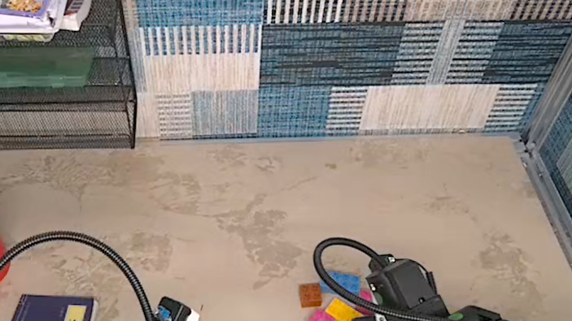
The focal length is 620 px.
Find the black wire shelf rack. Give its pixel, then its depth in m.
(76, 84), 0.962 m
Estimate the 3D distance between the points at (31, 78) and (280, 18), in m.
0.43
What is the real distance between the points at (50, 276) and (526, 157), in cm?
94.4
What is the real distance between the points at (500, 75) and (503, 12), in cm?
14.6
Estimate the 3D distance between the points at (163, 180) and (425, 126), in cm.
54.9
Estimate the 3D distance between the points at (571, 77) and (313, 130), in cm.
48.2
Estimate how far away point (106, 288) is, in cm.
103.0
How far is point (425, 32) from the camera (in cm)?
109.8
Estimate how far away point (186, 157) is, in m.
1.22
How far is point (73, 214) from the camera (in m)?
1.14
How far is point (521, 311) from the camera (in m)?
0.99
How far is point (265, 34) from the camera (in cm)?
109.3
